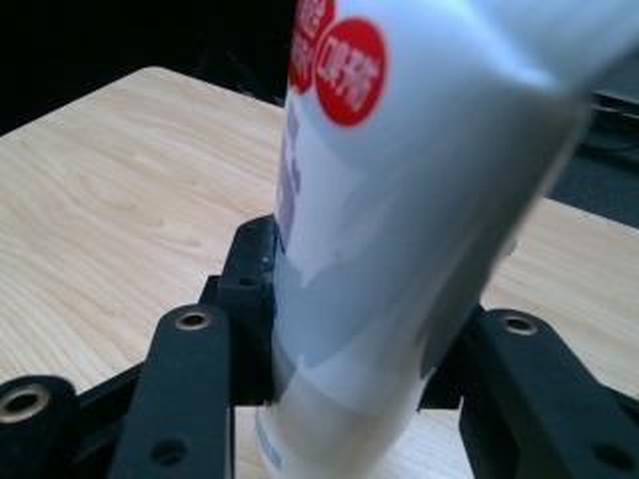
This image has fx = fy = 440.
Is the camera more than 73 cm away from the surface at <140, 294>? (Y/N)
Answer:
N.
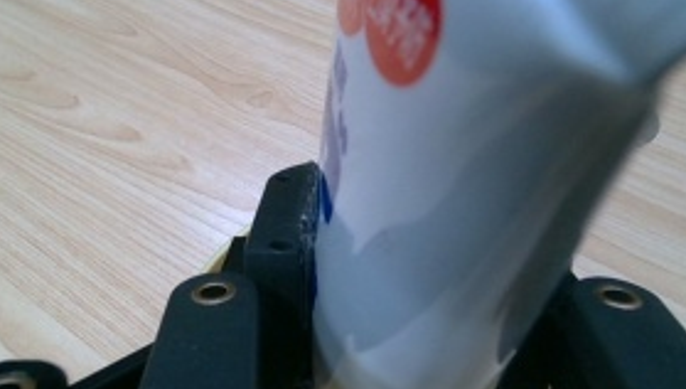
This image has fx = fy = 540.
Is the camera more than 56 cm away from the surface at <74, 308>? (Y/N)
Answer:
N.
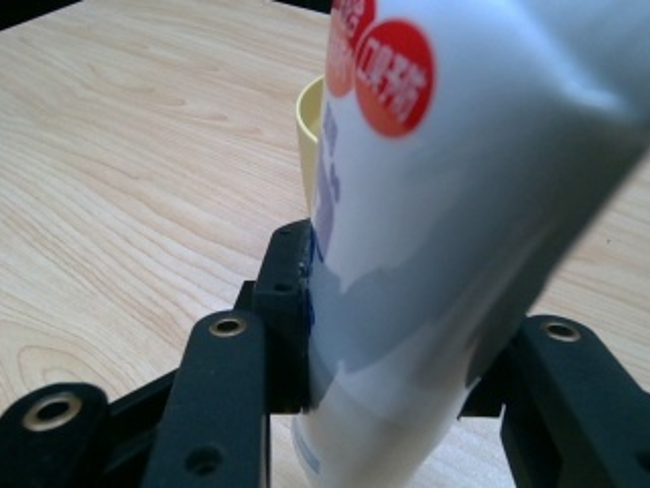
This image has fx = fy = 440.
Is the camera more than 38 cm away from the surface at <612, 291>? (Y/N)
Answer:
N.
